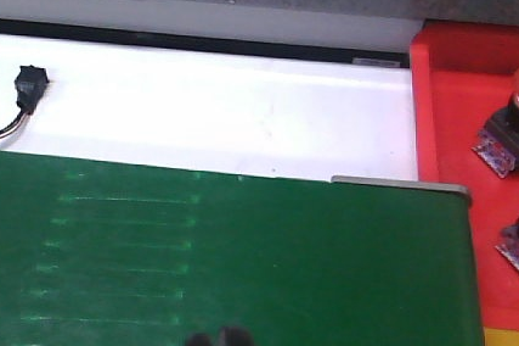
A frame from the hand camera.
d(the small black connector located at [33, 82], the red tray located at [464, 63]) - 0.337 m.
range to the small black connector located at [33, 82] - 0.471 m.
